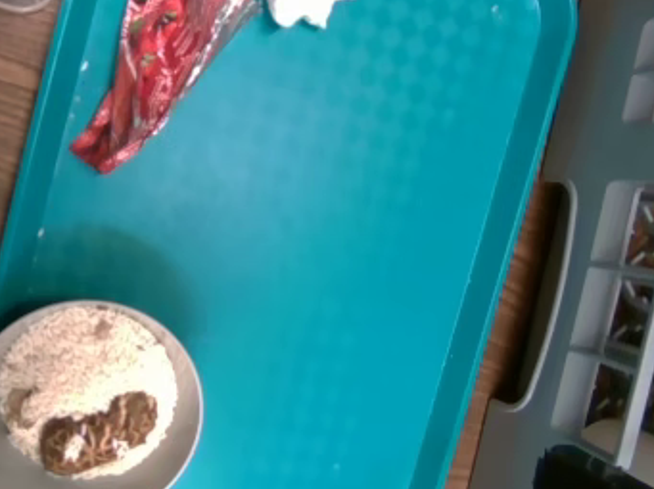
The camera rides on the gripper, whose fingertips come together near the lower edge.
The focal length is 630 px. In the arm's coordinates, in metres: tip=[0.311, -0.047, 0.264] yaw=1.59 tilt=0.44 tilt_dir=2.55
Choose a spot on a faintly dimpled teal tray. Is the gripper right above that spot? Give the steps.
Faintly dimpled teal tray: at (300, 229)
Spot straight below the gripper: (114, 260)
Gap right in the picture ~ 0.110 m
Gap up in the picture ~ 0.018 m
Picture right, in the arm's axes = (cos(yaw), sin(yaw)) = (cos(1.59), sin(1.59)) = (-0.019, 1.000)
Picture up, in the arm's axes = (-sin(yaw), cos(yaw)) = (-1.000, -0.019)
Move = gap right * picture right + gap up * picture up = 0.110 * (-0.019, 1.000) + 0.018 * (-1.000, -0.019) = (-0.020, 0.110) m
Target = tip + move = (0.311, -0.047) + (-0.020, 0.110) = (0.291, 0.063) m
Distance to move = sqrt((-0.020)**2 + 0.110**2) = 0.112 m
Lined up (within 0.02 m)? 0.112 >= 0.02, so no
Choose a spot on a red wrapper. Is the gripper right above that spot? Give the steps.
Red wrapper: at (192, 4)
Spot straight below the gripper: (114, 260)
Gap right in the picture ~ 0.040 m
Gap up in the picture ~ 0.138 m
Picture right, in the arm's axes = (cos(yaw), sin(yaw)) = (cos(1.59), sin(1.59)) = (-0.019, 1.000)
Picture up, in the arm's axes = (-sin(yaw), cos(yaw)) = (-1.000, -0.019)
Move = gap right * picture right + gap up * picture up = 0.040 * (-0.019, 1.000) + 0.138 * (-1.000, -0.019) = (-0.139, 0.037) m
Target = tip + move = (0.311, -0.047) + (-0.139, 0.037) = (0.172, -0.010) m
Distance to move = sqrt((-0.139)**2 + 0.037**2) = 0.144 m
Lined up (within 0.02 m)? 0.144 >= 0.02, so no
